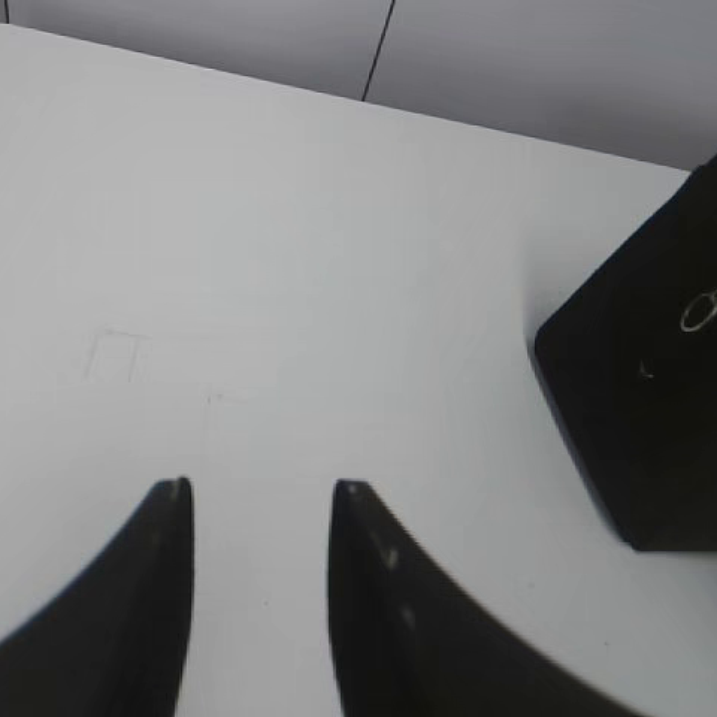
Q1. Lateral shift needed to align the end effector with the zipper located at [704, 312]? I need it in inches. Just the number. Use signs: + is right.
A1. +7.9

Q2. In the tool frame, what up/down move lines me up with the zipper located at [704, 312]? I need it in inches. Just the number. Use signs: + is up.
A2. -1.4

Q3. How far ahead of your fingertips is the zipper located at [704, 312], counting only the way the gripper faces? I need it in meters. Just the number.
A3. 0.218

